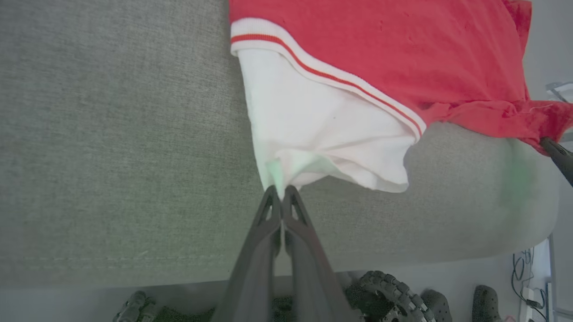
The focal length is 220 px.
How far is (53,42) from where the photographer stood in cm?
11.3

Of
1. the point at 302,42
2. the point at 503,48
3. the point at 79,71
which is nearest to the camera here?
the point at 79,71

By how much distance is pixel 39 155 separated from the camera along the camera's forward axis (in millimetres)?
111

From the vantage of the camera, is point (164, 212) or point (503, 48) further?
point (503, 48)

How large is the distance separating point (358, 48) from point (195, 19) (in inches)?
4.72

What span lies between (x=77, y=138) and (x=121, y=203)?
1.69 inches

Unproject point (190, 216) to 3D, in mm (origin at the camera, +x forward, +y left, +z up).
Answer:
(138, 60, -39)

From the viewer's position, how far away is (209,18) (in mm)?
141

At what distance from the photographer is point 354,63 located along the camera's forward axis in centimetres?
17.0

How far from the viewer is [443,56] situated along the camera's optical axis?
21.0cm

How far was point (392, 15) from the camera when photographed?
18.6cm

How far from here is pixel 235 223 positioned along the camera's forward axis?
14.7 centimetres

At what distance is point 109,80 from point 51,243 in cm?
9.7

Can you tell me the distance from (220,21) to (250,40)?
2.9cm

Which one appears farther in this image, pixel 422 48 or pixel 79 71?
pixel 422 48

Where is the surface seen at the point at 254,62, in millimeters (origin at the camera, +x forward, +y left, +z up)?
(136, 19, 57)

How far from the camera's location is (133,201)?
0.417 feet

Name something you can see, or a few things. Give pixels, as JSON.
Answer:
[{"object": "treaded wheel", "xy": [389, 290]}]
